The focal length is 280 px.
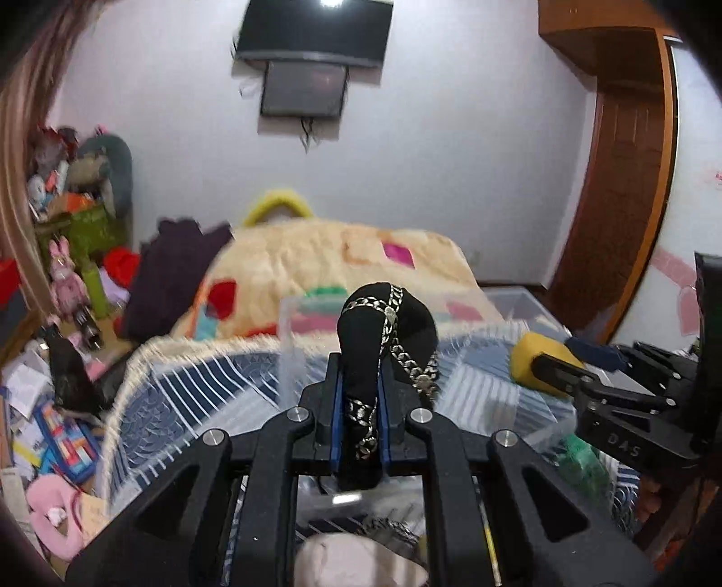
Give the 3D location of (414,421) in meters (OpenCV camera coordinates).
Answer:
(0.016, 0.038, 0.075)

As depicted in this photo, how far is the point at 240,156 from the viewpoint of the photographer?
117.4cm

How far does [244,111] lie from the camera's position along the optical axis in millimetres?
1054

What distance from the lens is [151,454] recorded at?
0.14m

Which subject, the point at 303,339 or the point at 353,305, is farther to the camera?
the point at 303,339

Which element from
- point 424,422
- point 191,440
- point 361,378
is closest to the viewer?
point 424,422

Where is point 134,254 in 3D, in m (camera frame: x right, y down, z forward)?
(-0.771, -0.126, 0.705)

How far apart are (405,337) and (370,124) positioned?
4.569 feet

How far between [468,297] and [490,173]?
5.162 feet

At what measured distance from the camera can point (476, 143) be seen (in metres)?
1.35

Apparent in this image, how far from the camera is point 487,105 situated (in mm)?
1232

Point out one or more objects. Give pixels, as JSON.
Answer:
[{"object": "pale cloth", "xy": [357, 565]}]

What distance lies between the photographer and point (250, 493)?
0.149 ft

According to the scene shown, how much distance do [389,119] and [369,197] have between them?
0.44 metres

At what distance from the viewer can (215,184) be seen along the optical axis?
121.2 cm

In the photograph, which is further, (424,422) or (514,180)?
(514,180)

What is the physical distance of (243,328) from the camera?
49.0cm

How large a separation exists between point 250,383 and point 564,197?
7.761 ft
